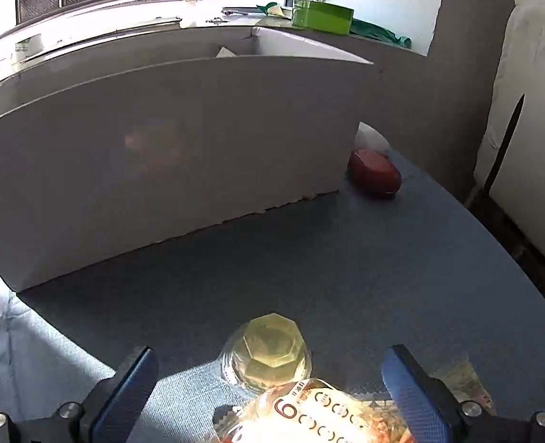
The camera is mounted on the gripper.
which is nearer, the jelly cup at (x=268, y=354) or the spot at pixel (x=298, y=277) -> the jelly cup at (x=268, y=354)
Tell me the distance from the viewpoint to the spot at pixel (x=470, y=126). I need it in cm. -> 75.5 cm
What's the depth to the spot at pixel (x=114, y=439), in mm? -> 57 mm
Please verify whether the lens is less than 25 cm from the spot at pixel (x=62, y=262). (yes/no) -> yes
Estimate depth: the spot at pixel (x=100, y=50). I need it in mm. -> 231 mm
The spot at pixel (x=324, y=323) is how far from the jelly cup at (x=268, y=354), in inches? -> 2.2 in
